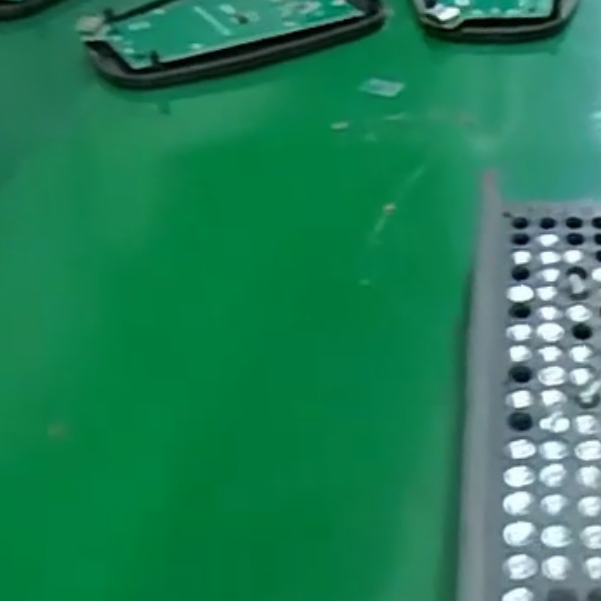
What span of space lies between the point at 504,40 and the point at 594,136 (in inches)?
2.29

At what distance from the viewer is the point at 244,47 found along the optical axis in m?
0.32

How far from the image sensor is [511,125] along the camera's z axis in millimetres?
344

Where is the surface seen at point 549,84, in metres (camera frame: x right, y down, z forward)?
(0.086, -0.075, 0.336)

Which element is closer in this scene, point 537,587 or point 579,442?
point 537,587

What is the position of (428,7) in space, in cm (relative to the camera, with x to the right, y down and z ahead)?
(4.2, -9.6, 32.4)

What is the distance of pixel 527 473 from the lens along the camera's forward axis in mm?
168

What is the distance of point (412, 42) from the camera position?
33.4 cm

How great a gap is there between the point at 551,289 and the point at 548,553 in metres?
0.06

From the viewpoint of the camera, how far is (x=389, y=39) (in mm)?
332

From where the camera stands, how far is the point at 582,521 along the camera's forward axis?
0.16 metres

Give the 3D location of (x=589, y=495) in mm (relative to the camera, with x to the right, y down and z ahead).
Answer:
(48, 32, 162)

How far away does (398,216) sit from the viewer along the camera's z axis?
0.828 ft

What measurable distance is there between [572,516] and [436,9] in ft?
0.68

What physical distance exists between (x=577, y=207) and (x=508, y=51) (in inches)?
4.57

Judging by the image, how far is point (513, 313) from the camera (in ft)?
0.65

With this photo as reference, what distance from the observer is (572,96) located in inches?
13.46

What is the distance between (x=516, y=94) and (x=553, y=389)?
7.05 inches
